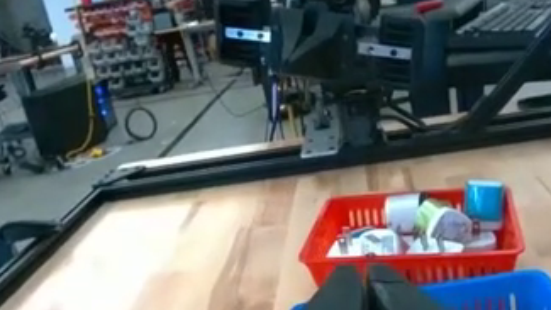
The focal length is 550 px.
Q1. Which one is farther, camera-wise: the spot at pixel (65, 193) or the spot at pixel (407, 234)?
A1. The spot at pixel (65, 193)

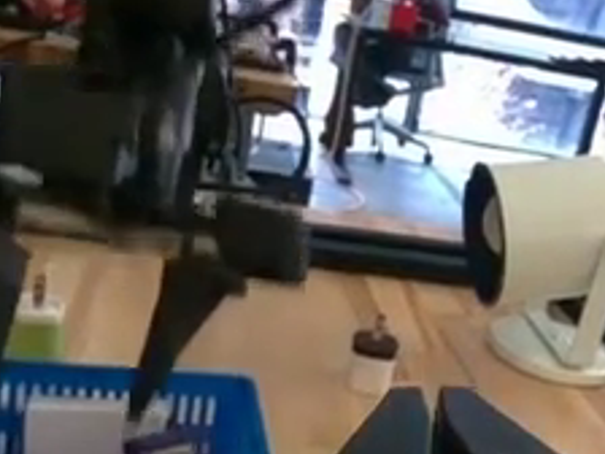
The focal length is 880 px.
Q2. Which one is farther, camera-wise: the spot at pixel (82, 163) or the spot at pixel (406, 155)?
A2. The spot at pixel (406, 155)

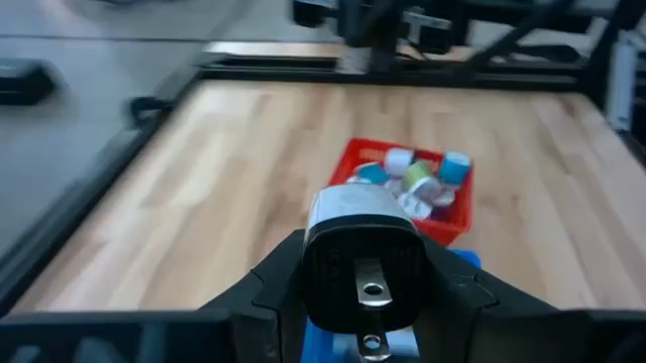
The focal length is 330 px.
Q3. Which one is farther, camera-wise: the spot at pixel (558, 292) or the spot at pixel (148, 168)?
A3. The spot at pixel (148, 168)

